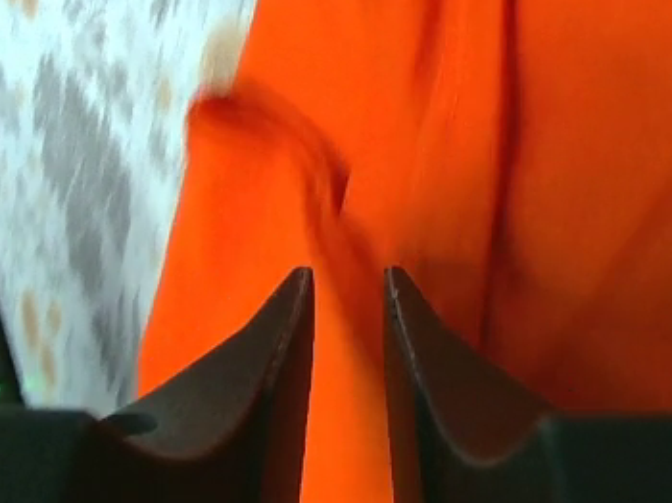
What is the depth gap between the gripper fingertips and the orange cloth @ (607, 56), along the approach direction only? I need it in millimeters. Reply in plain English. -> Counting only the direction the gripper points, the orange cloth @ (607, 56) is ahead of the jaw tips by 23mm.
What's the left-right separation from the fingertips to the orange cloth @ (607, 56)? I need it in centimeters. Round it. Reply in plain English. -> The sideways correction needed to align the end effector with the orange cloth @ (607, 56) is 5cm to the right.
